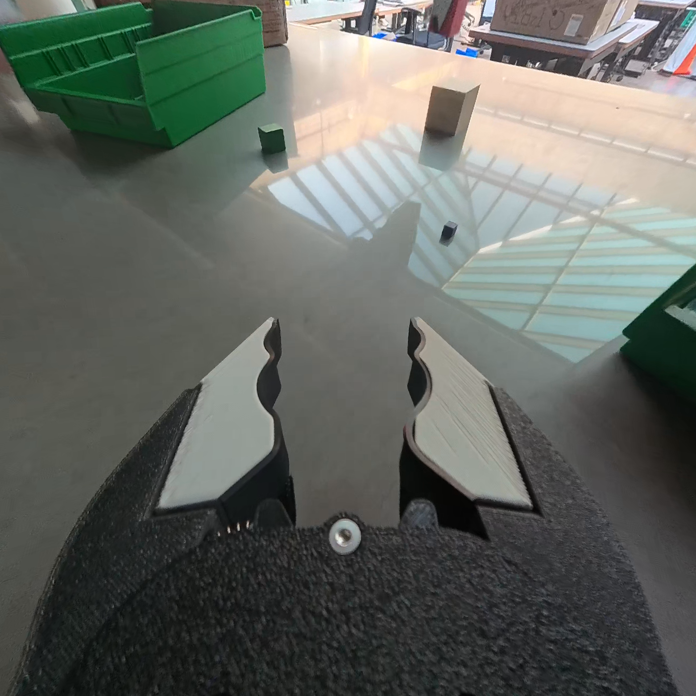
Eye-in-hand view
### Where along the depth axis is point column 433, row 559, counting from the camera? Give it in inches.
It's roughly 1.9 inches from the lens.

### Where along the depth axis is the cardboard box near column 553, row 15, counting from the camera? Give it in inches.
It's roughly 65.1 inches from the lens.

### Where along the depth axis is the wooden block near column 450, row 109, counting from the camera? Give it in inches.
It's roughly 16.3 inches from the lens.

### Where along the depth axis is the tiny dark cube near column 448, row 230, counting from the camera? Give it in inches.
It's roughly 11.2 inches from the lens.

### Where along the depth axis is the green cube near column 271, row 138, counting from the camera? Give it in inches.
It's roughly 15.0 inches from the lens.

### Where along the depth axis is the large green bin near column 150, row 71, counting from the camera? Give it in inches.
It's roughly 13.2 inches from the lens.

